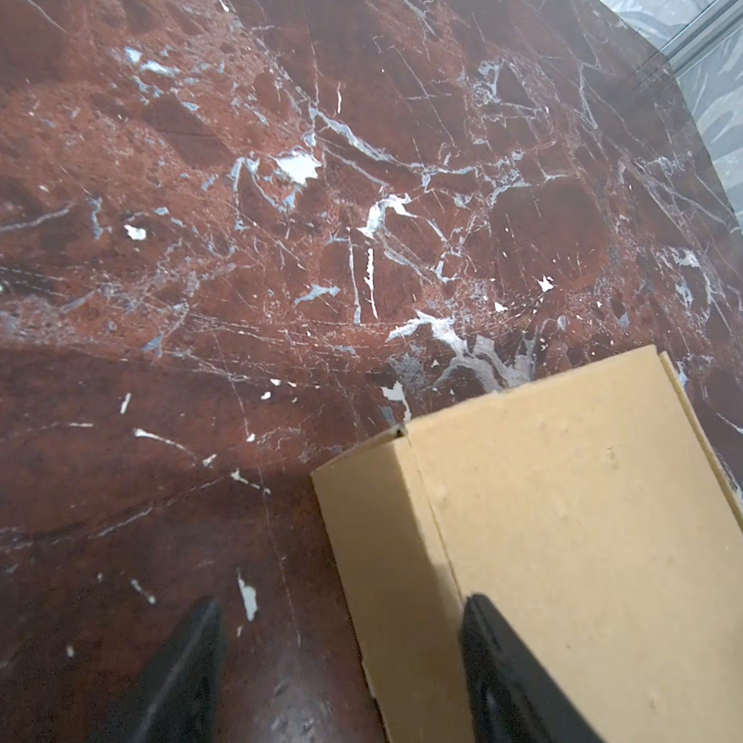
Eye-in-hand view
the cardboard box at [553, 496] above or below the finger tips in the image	above
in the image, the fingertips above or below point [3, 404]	below
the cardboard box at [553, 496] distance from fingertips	68 millimeters
